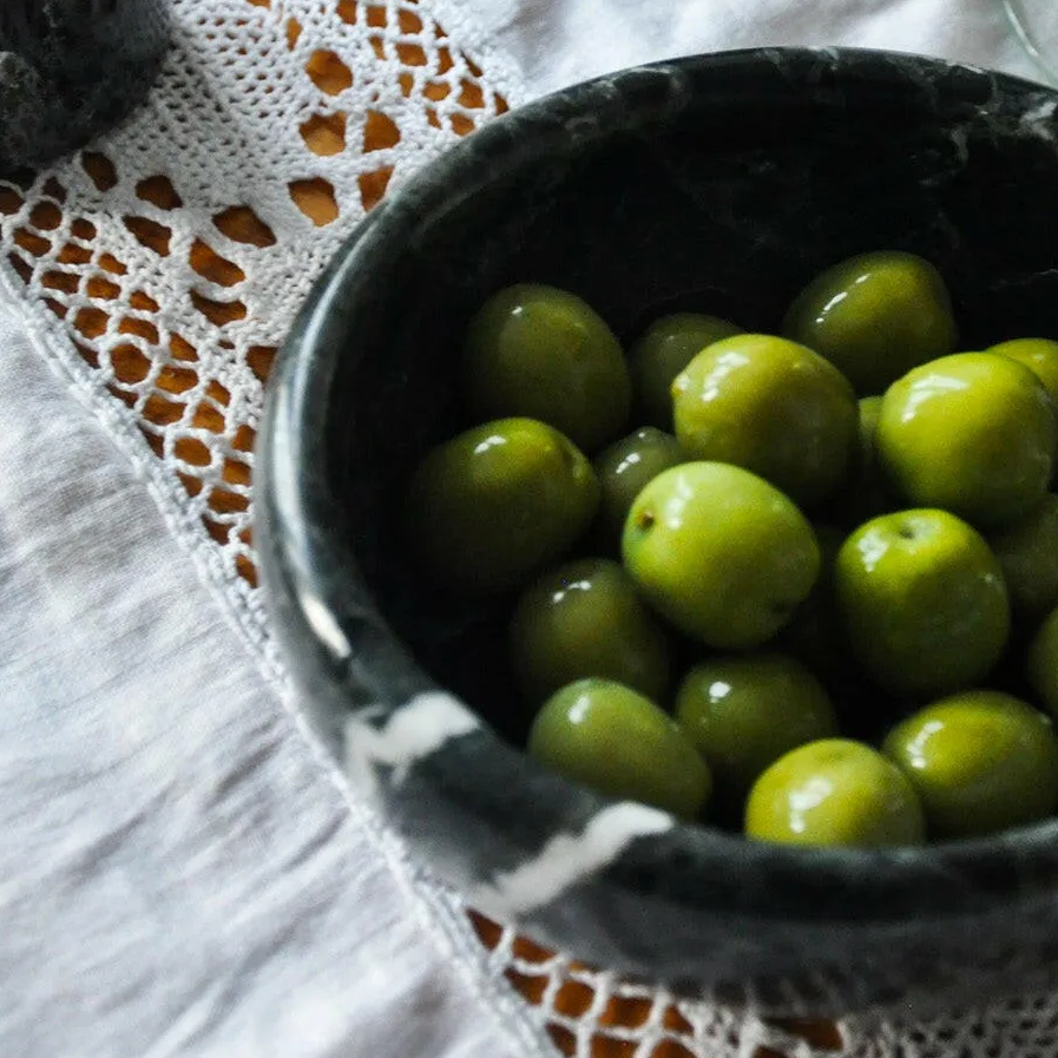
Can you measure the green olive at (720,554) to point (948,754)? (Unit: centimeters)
3

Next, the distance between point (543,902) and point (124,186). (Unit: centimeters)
16

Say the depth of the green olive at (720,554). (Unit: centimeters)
44

